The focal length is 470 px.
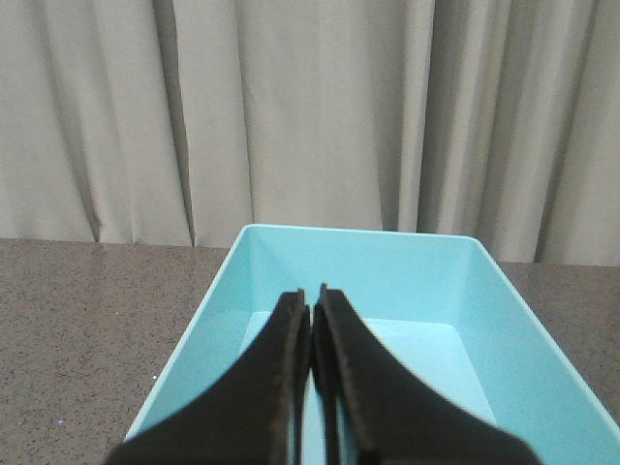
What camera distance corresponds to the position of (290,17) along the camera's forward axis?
57.9 centimetres

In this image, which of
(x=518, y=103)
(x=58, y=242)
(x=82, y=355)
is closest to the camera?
(x=82, y=355)

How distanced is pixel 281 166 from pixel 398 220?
0.603ft

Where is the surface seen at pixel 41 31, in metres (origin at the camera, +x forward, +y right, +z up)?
(0.589, -0.332, 0.221)

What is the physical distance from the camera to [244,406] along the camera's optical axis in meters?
0.068

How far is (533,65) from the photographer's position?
1.988ft

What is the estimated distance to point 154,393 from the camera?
251mm

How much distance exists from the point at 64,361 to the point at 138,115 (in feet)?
1.024

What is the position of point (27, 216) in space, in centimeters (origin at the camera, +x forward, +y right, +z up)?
(68.2, -40.3, -0.8)

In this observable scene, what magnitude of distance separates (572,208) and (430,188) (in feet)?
0.651

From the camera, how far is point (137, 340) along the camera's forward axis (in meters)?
0.470

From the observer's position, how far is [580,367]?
457 millimetres

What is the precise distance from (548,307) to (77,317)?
53.2cm

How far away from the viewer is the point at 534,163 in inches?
24.96

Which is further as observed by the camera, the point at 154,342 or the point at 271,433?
the point at 154,342

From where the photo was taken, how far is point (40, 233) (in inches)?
27.32

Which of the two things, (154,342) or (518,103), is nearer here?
(154,342)

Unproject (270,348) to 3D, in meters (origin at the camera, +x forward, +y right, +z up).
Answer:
(0.089, -0.007, -0.026)

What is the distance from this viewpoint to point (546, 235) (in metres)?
0.700

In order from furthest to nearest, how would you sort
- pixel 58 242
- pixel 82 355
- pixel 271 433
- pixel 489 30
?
pixel 58 242
pixel 489 30
pixel 82 355
pixel 271 433

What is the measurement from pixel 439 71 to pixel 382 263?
0.923ft

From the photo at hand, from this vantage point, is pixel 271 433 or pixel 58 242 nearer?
pixel 271 433

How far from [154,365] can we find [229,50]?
36.7cm
